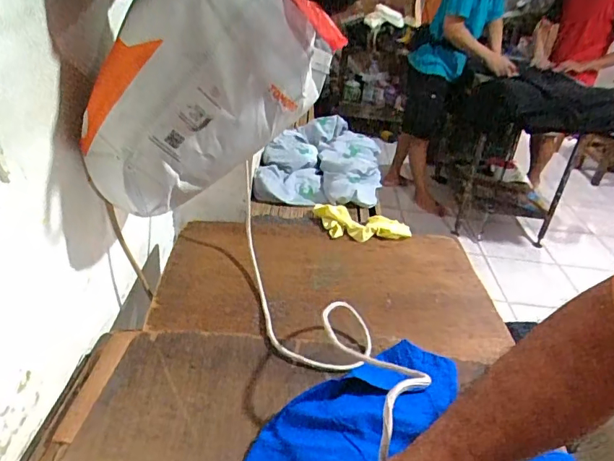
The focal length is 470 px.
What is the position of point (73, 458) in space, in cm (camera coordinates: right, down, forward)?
(-25.9, 25.3, 52.5)

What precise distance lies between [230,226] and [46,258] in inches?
16.71

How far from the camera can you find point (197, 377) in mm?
634

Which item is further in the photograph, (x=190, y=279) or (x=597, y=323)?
(x=190, y=279)

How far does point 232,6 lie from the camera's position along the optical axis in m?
0.511

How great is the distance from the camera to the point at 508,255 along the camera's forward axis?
2.665 m

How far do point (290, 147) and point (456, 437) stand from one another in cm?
95.8

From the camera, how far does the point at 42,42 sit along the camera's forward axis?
1.626ft

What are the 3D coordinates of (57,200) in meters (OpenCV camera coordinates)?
(-0.301, -0.036, 0.571)

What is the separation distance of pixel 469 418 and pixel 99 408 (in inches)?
17.48

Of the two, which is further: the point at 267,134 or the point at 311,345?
the point at 311,345

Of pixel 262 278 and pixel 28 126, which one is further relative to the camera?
pixel 262 278

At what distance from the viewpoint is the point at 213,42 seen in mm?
531

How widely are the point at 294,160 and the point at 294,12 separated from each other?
68.0cm

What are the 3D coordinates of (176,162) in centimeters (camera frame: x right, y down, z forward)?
(-15.7, -8.2, 57.1)

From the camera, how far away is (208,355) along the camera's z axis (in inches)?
26.33

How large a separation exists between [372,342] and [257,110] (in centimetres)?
37.8

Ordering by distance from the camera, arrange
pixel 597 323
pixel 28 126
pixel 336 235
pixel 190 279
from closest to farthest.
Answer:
pixel 597 323 → pixel 28 126 → pixel 190 279 → pixel 336 235

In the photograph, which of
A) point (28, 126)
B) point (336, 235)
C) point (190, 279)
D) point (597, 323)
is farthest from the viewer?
point (336, 235)

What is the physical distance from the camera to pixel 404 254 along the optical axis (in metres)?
0.930

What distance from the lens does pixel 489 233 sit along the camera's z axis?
2743mm

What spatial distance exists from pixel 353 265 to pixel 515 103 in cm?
213.7

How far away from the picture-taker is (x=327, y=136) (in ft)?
4.452
